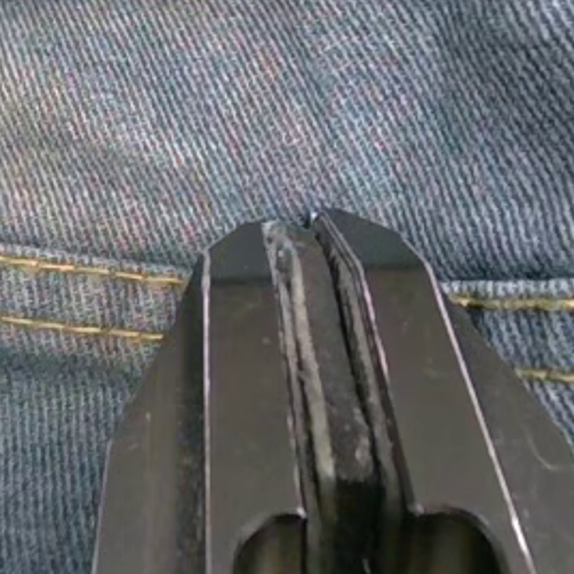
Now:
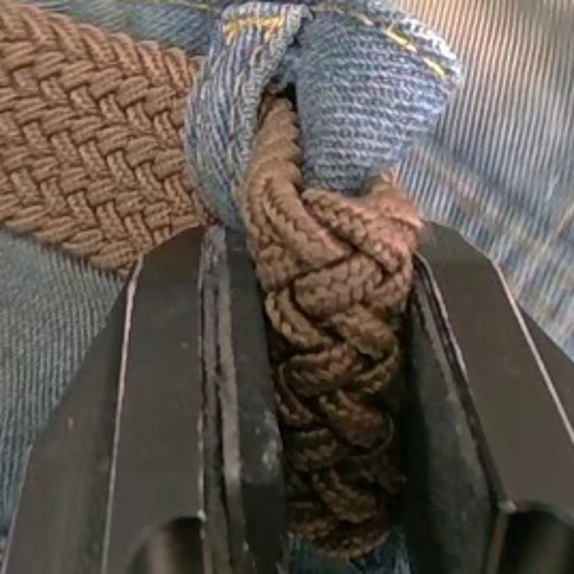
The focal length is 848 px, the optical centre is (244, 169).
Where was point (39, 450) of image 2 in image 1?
on the gripper
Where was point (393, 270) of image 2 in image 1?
moved
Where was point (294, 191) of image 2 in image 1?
moved
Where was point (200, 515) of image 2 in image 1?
on the gripper
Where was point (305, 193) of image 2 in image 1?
moved
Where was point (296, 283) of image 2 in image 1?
moved
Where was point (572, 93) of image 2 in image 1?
out of view
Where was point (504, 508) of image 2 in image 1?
on the gripper
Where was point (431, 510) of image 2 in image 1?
on the gripper
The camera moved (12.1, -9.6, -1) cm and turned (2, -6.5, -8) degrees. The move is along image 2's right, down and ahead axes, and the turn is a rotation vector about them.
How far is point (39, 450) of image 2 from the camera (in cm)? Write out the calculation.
Same point in image 1: it moves with the camera, so can't triangulate
Depth ≈ 6.3 cm
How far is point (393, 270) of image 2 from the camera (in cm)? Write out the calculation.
Same point in image 1: it moved, so can't triangulate
Depth ≈ 7.4 cm
